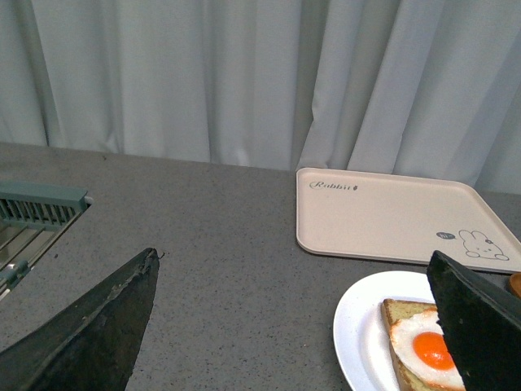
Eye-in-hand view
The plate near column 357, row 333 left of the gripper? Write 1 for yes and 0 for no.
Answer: 0
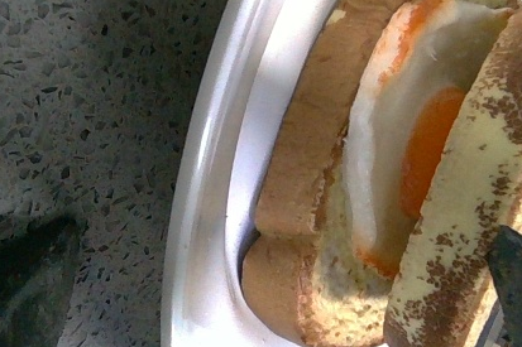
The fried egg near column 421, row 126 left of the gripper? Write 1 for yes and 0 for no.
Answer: 0
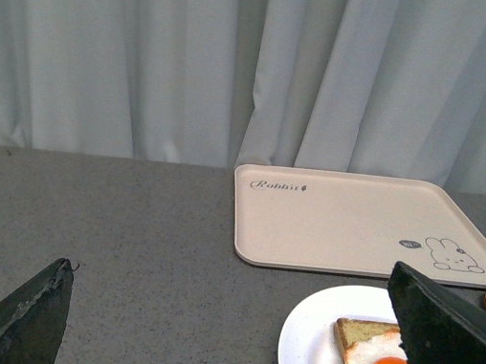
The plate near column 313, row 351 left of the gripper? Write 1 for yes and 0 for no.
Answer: 0
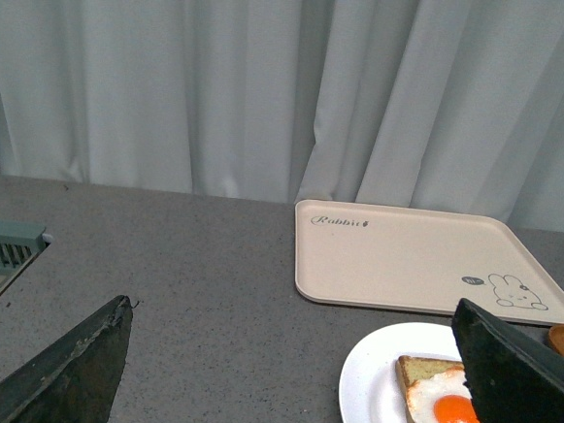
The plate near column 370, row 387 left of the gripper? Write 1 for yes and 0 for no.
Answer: 0
